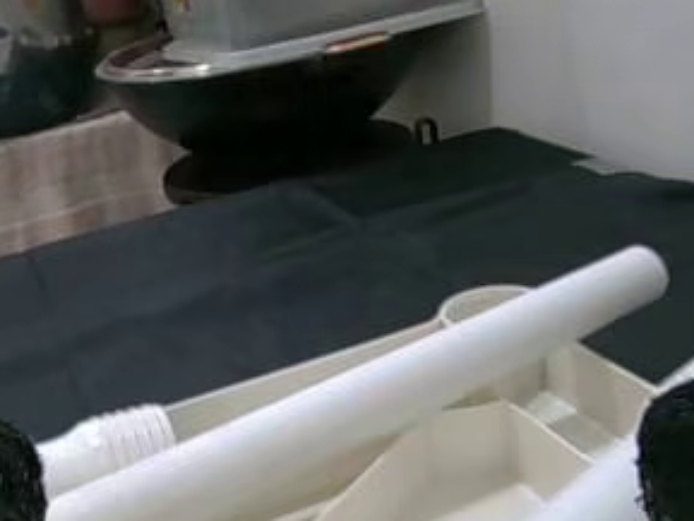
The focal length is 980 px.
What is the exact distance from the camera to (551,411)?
1.338 ft

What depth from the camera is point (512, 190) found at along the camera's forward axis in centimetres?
69.8

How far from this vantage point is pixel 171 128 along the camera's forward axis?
3.069ft

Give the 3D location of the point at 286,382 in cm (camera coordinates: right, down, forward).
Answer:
(-2.7, 5.4, 42.4)

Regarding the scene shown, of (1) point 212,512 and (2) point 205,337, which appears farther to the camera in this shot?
(2) point 205,337

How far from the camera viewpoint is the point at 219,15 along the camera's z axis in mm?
854

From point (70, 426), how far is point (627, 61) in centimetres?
46.7

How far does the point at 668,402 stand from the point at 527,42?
0.76 m

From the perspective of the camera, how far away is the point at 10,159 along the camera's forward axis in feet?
3.62

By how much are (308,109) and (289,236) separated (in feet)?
0.91

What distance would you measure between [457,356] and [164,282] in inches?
11.59

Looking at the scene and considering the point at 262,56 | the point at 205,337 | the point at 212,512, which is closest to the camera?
the point at 212,512

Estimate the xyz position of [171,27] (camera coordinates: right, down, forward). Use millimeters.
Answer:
(-178, -232, 995)

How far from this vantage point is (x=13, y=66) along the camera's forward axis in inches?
43.45

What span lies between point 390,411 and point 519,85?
54.4cm

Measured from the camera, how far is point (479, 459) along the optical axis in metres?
0.37

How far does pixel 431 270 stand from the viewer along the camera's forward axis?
22.91 inches

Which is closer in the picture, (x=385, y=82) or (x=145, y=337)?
(x=145, y=337)

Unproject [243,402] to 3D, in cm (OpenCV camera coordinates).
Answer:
(-4.5, 6.2, 41.6)

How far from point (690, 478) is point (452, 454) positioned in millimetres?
279

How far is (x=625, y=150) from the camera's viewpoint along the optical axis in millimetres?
729

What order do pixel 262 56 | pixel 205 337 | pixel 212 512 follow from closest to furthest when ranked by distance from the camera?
pixel 212 512 → pixel 205 337 → pixel 262 56

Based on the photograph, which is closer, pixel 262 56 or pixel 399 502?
pixel 399 502
